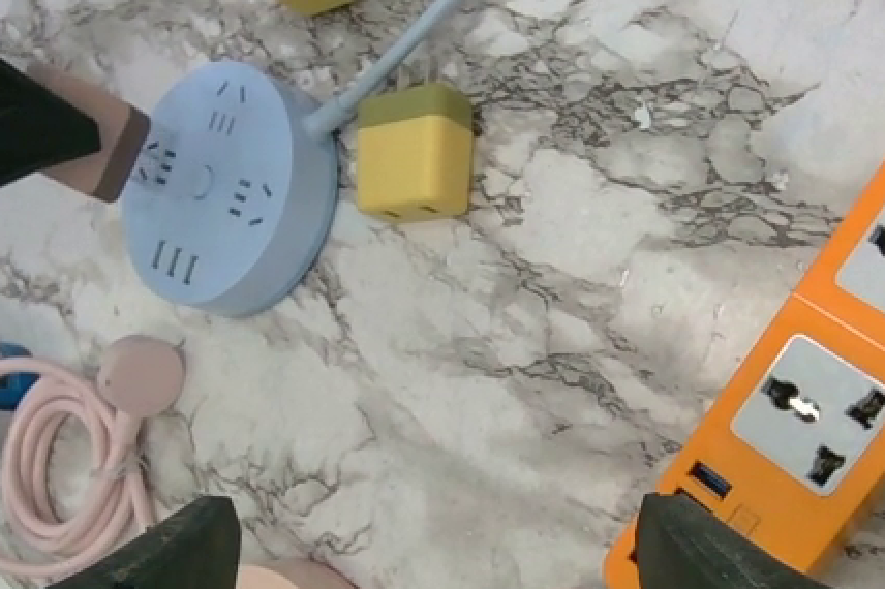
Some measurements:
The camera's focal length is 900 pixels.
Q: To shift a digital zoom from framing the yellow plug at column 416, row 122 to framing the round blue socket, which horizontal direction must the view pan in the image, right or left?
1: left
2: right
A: 1
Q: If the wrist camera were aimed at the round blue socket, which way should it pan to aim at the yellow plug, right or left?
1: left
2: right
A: 2
